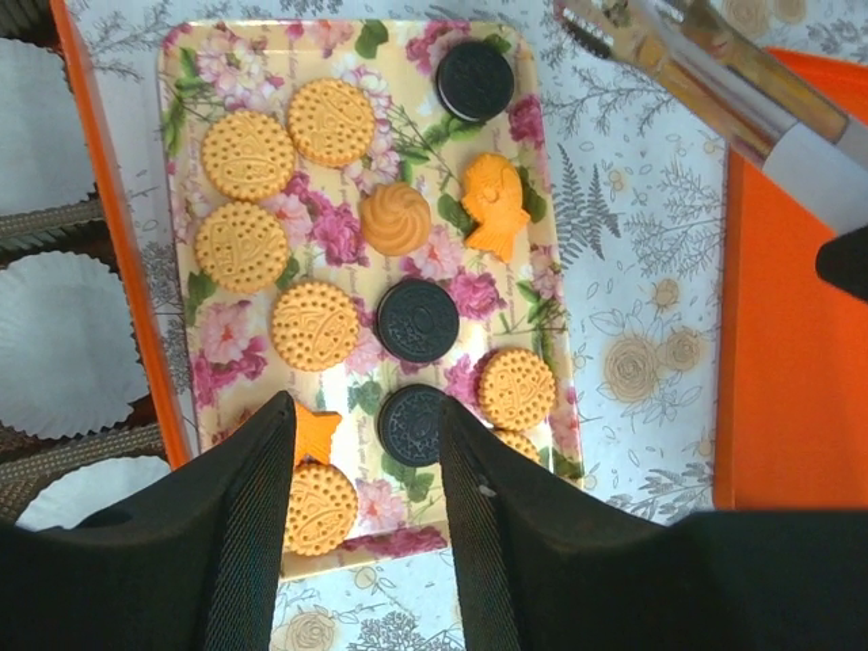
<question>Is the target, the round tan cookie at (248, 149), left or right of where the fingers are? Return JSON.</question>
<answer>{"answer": "left"}</answer>
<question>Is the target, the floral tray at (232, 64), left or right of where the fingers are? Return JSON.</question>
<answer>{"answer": "left"}</answer>
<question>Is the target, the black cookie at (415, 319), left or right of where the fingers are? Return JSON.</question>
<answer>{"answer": "right"}</answer>
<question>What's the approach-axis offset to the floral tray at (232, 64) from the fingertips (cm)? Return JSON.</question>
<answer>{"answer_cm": 23.5}</answer>
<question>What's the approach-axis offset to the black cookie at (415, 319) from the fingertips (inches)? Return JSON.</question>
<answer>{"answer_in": 5.1}</answer>
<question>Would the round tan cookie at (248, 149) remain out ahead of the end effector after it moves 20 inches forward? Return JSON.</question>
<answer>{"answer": false}</answer>
